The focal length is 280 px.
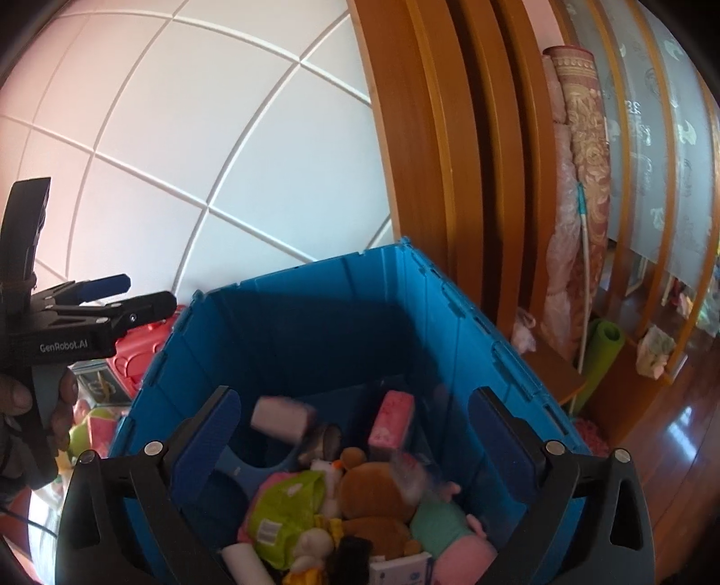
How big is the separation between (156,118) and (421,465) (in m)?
0.930

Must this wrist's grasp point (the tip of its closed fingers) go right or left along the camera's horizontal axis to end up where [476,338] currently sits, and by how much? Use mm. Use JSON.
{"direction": "right", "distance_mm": 116}

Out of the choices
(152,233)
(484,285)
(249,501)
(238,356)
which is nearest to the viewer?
(249,501)

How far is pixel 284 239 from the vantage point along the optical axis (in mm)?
666

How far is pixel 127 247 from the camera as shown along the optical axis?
1.833 feet

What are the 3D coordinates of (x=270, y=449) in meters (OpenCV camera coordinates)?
(-0.168, 0.282, 0.486)

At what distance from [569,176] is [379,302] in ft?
2.338

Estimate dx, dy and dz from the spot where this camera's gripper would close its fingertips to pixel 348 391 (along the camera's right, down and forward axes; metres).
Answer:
(-0.014, 0.147, 0.462)

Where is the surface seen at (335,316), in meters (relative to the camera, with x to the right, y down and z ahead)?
(-0.037, 0.016, 0.523)

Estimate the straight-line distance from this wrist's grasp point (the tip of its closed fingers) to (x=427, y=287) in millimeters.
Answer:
264

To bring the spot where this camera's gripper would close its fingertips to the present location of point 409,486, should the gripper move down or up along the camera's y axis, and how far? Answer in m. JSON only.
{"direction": "down", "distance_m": 0.208}

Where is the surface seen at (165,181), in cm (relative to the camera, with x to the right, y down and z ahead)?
(-46.6, -31.2, 51.5)

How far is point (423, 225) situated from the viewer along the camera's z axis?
1.982ft

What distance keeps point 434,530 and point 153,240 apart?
83.5 centimetres

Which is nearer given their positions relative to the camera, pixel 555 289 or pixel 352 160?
pixel 352 160

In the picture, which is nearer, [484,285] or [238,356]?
[238,356]

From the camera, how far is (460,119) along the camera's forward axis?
452 mm

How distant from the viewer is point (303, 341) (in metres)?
0.539

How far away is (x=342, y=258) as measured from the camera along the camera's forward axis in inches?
18.91

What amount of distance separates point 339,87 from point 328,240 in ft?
1.303

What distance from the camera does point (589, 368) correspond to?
806 mm

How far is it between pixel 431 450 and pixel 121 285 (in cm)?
50.9

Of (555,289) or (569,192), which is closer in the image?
(569,192)

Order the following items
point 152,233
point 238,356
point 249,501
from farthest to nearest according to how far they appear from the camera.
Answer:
point 152,233 > point 238,356 > point 249,501

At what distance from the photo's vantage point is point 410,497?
305 mm

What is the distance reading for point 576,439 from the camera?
0.124m

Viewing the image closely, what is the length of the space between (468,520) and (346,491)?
167 millimetres
